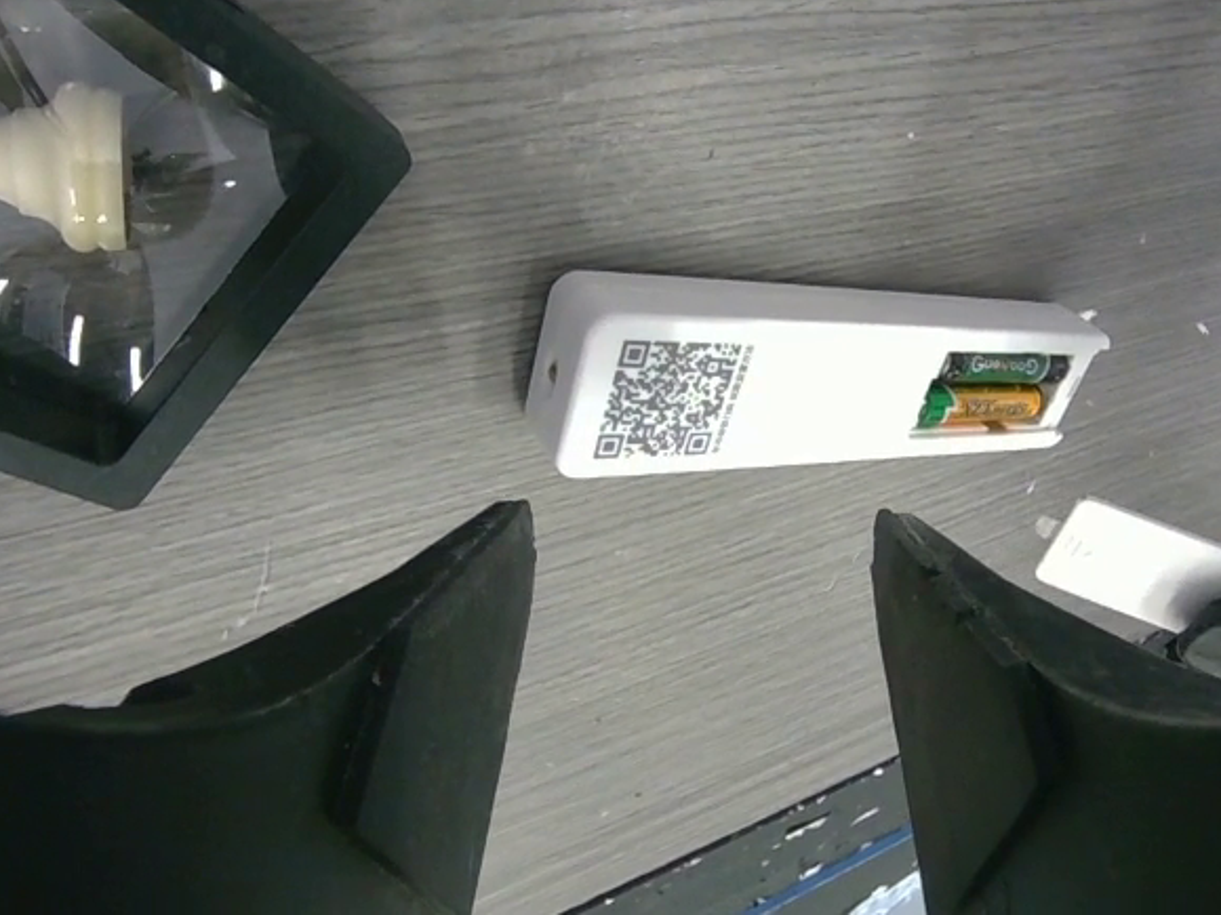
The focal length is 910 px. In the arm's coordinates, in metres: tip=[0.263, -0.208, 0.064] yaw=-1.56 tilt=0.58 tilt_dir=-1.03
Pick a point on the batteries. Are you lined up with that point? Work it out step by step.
Batteries: pixel (990, 394)
Going straight down, the gripper lands at: (622, 435)
Error right in the image ≈ 0.099 m
Error up in the image ≈ -0.022 m, after correcting for the viewing angle (in raw pixels, the point is above the landing spot)
Image right, in the arm's axes = (cos(yaw), sin(yaw)) = (cos(-1.56), sin(-1.56)) = (0.011, -1.000)
Image up, in the arm's axes = (-sin(yaw), cos(yaw)) = (1.000, 0.011)
Move = error right · image right + error up · image up = 0.099 · (0.011, -1.000) + (-0.022) · (1.000, 0.011) = (-0.021, -0.099) m
New position = tip + move = (0.263, -0.208) + (-0.021, -0.099) = (0.242, -0.307) m
Distance to move = √((-0.021)² + (-0.099)²) = 0.101 m
Lined up (within 0.02 m)? 0.101 ≥ 0.02, so no
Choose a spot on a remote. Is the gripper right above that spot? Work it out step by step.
Remote: pixel (803, 373)
Going straight down, the gripper lands at: (622, 435)
Error right in the image ≈ 0.040 m
Error up in the image ≈ 0.003 m
Image right, in the arm's axes = (cos(yaw), sin(yaw)) = (cos(-1.56), sin(-1.56)) = (0.011, -1.000)
Image up, in the arm's axes = (-sin(yaw), cos(yaw)) = (1.000, 0.011)
Move = error right · image right + error up · image up = 0.040 · (0.011, -1.000) + 0.003 · (1.000, 0.011) = (0.003, -0.040) m
New position = tip + move = (0.263, -0.208) + (0.003, -0.040) = (0.266, -0.248) m
Distance to move = √(0.003² + (-0.040)²) = 0.040 m
Lined up (within 0.02 m)? 0.040 ≥ 0.02, so no
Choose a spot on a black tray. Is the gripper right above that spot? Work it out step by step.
Black tray: pixel (253, 316)
Going straight down, the gripper lands at: (622, 435)
Error right in the image ≈ -0.055 m
Error up in the image ≈ 0.039 m
Image right, in the arm's axes = (cos(yaw), sin(yaw)) = (cos(-1.56), sin(-1.56)) = (0.011, -1.000)
Image up, in the arm's axes = (-sin(yaw), cos(yaw)) = (1.000, 0.011)
Move = error right · image right + error up · image up = -0.055 · (0.011, -1.000) + 0.039 · (1.000, 0.011) = (0.038, 0.055) m
New position = tip + move = (0.263, -0.208) + (0.038, 0.055) = (0.301, -0.153) m
Distance to move = √(0.038² + 0.055²) = 0.067 m
Lined up (within 0.02 m)? 0.067 ≥ 0.02, so no
